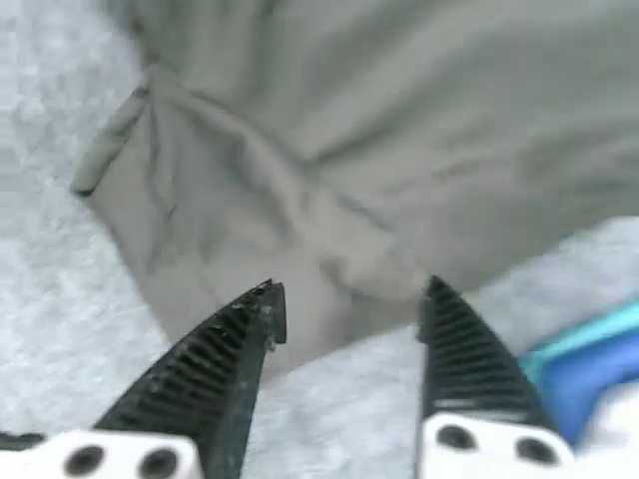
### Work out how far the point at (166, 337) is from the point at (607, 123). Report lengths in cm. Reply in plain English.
Close to 19.2 cm.

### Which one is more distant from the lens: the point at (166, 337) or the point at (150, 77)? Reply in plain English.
The point at (166, 337).

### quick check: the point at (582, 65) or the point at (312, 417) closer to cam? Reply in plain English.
That would be the point at (582, 65).

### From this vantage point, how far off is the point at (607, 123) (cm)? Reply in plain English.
Somewhere near 16.8 cm.

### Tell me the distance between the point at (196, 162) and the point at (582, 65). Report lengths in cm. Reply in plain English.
Close to 14.2 cm.

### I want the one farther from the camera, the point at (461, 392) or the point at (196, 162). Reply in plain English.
I'd go with the point at (196, 162).

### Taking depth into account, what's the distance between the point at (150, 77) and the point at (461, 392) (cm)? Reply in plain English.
13.7 cm

